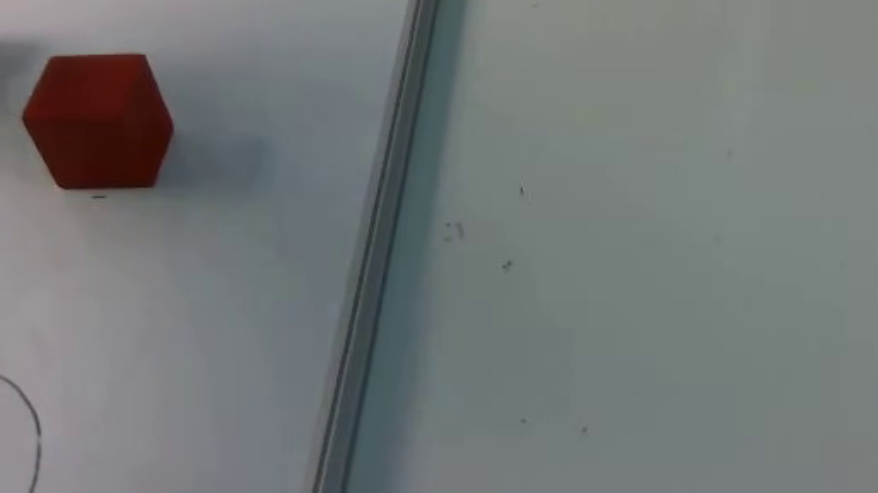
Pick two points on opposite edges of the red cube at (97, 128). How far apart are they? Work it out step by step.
Physical size ≈ 6.7 cm
Edge pixels: (95, 54), (100, 187)
Size in the image = √((100 - 95)² + (187 - 54)²) = 133 px
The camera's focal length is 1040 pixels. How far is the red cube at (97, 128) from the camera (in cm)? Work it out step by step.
Distance = focal length · physical size / size in the image = 1040 · 6.7 / 133 = 52.4 cm
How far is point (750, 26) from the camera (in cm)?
63.2
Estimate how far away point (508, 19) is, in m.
0.649
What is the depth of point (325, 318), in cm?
49.0
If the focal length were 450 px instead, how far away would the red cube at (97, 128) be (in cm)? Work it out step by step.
Distance = focal length · physical size / size in the image = 450 · 6.7 / 133 = 22.7 cm
